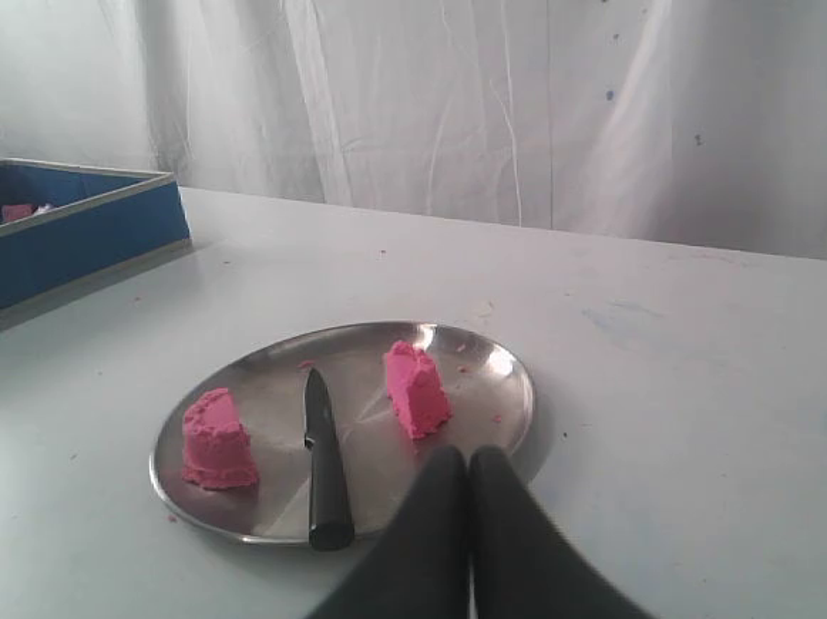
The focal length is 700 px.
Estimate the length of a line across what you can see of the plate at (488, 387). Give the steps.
Real size ≈ 24.1 cm
Edge pixels: (149, 467), (535, 399)
Apparent size = √((535 - 149)² + (467 - 399)²) = 392 px
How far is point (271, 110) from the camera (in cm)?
106.8
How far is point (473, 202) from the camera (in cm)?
93.7
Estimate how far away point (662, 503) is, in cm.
38.0
